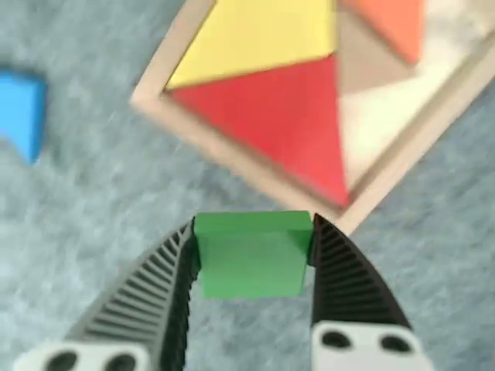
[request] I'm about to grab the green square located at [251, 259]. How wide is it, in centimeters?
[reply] 3.8 cm wide.
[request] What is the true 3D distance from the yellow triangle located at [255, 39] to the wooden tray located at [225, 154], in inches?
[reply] Approximately 2.0 in.
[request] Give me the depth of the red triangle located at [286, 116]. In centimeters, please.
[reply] It's 15.3 cm away.
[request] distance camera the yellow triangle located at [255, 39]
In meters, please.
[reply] Somewhere near 0.141 m.
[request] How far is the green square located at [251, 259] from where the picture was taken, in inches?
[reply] About 4.9 in from the camera.
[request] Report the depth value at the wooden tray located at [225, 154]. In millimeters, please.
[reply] The camera is 159 mm from the wooden tray located at [225, 154].
